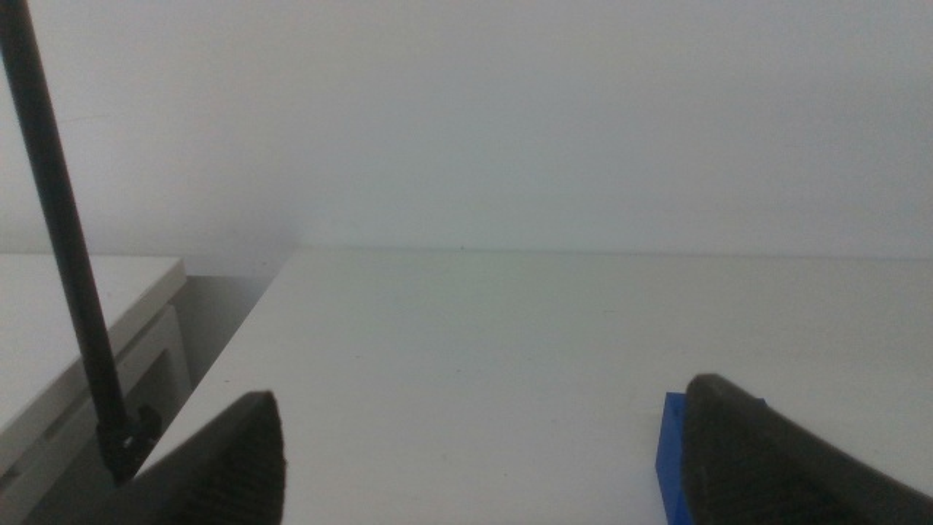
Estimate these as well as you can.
- depth of the thin black rod (inches): 15
- the thin black rod lateral offset from the gripper axis (inches; use signs: + is right): -10
- Cam-frame end effector up/down to face the thin black rod: up
